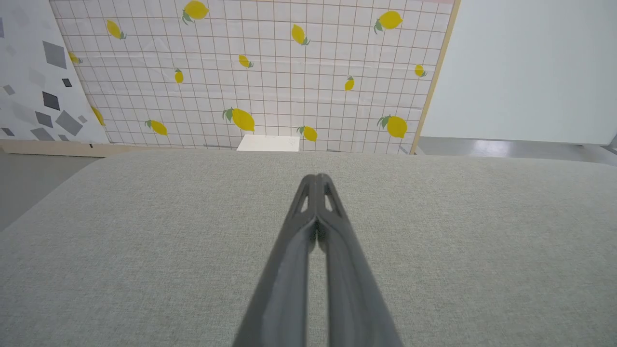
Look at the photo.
### the camera and point (173, 91) more than 51 cm apart? Yes or no?
Yes.

### the camera and point (231, 105) more than 36 cm apart? Yes or no?
Yes.

### the camera and point (195, 299) more than 40 cm apart? Yes or no?
No.

### the camera and point (353, 186) more than 20 cm apart? Yes or no?
Yes.

### the camera and point (416, 161) more than 100 cm apart? Yes or no?
No.

### the camera and point (513, 125) more than 200 cm apart? Yes or no?
No.

